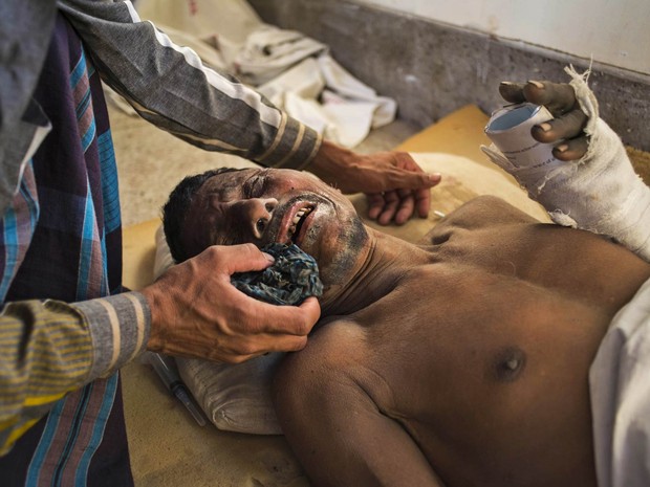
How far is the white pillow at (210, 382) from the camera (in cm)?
53.7
